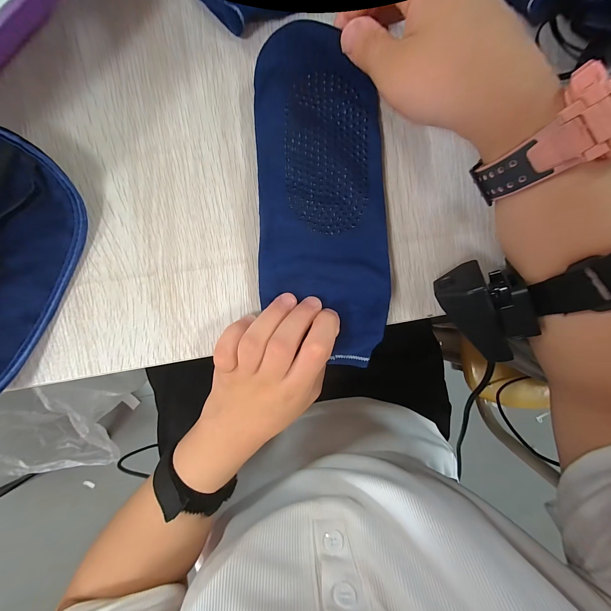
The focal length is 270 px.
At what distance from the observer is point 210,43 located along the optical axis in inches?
7.06

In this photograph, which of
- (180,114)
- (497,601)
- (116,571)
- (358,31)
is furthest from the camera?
(116,571)

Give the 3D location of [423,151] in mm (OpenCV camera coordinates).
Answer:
(86, -113, 199)

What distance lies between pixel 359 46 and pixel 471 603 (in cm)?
30.8

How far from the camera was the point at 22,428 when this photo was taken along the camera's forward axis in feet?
1.42

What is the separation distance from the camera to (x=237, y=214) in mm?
183

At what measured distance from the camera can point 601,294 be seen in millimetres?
138

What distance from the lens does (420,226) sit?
0.20 m

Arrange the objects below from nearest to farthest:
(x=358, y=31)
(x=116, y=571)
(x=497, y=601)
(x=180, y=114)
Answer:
(x=497, y=601), (x=358, y=31), (x=180, y=114), (x=116, y=571)

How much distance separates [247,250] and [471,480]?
61.8 cm

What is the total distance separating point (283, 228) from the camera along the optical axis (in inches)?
6.98

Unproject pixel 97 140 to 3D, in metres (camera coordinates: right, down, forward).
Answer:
(-0.132, -0.105, 0.172)

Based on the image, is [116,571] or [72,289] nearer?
[72,289]

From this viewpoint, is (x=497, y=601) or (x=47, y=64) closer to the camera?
(x=497, y=601)

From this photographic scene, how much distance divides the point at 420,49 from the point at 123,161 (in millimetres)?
181

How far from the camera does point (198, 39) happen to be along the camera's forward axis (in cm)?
17.8

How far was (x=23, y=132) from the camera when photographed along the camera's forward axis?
165mm

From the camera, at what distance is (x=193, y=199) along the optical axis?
180 mm

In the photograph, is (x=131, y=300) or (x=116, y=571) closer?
(x=131, y=300)

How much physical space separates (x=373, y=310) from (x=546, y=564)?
0.554ft

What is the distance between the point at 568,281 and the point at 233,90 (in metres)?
0.23

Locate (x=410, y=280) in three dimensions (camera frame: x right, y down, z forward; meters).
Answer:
(0.078, -0.018, 0.199)

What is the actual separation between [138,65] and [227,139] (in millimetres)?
71
